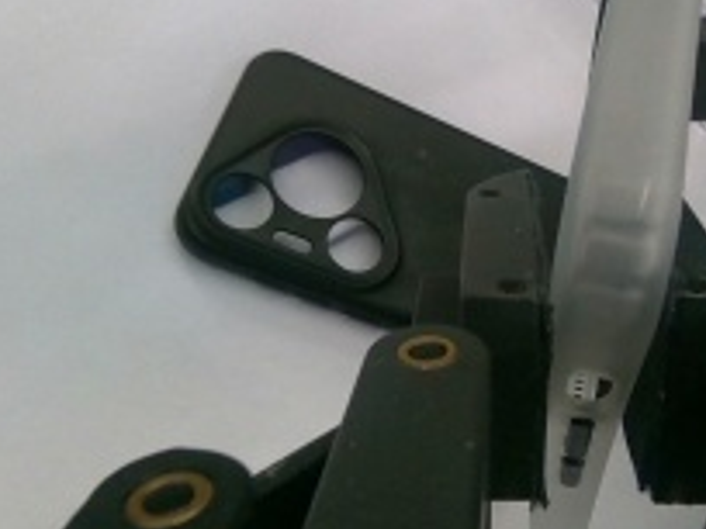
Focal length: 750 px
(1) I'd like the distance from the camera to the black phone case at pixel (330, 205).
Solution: 24.3 centimeters
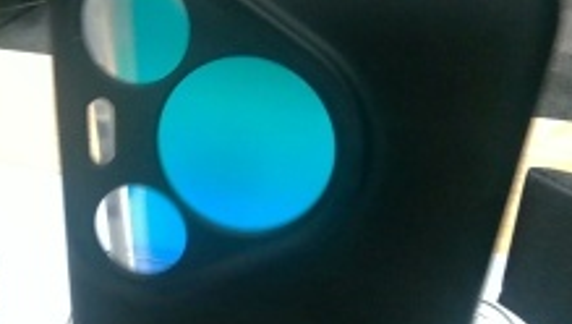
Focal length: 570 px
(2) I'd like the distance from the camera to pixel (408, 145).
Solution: 8.9 centimeters
